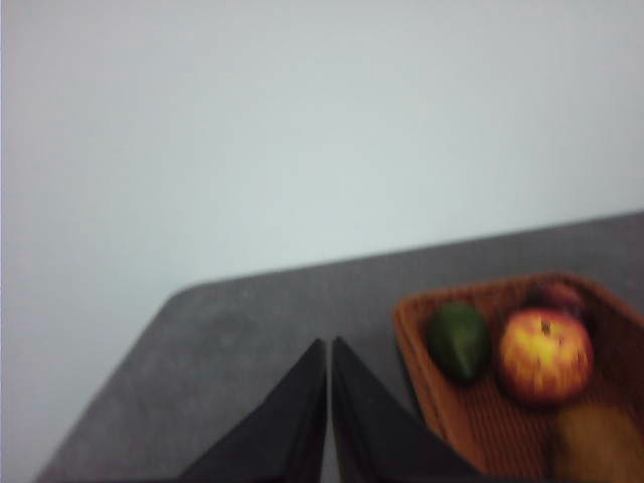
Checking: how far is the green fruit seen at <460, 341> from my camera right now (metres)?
0.392
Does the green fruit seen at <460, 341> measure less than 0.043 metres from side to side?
no
